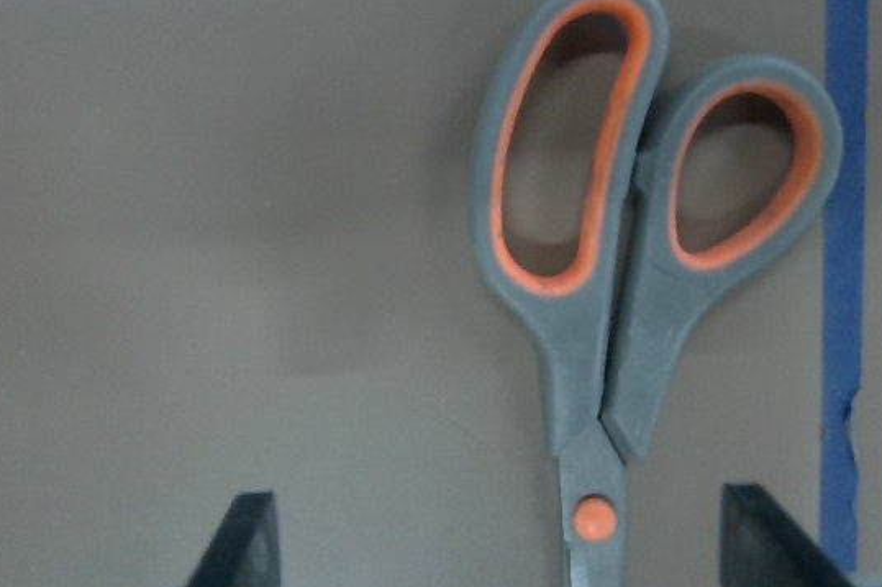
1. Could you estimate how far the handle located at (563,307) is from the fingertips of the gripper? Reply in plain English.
The separation between the fingertips and the handle located at (563,307) measures 1.8 in.
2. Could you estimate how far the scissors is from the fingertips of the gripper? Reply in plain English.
The separation between the fingertips and the scissors measures 1.7 in.
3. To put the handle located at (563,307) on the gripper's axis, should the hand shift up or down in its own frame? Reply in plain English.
For pointing at the handle located at (563,307), the required vertical shift in the gripper's own frame is up.
